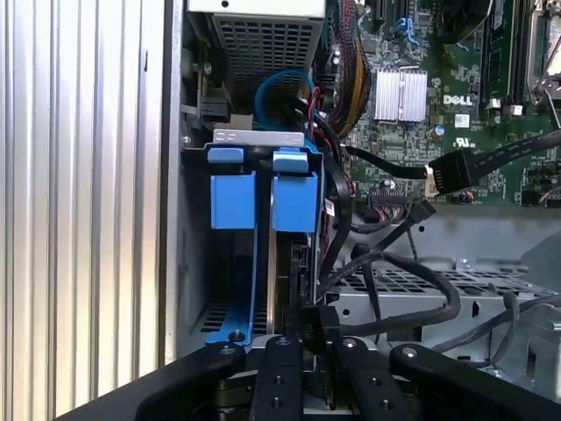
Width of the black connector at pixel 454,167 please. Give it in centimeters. ~1.5 centimeters
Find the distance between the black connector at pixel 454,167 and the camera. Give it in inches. ~4.8 inches
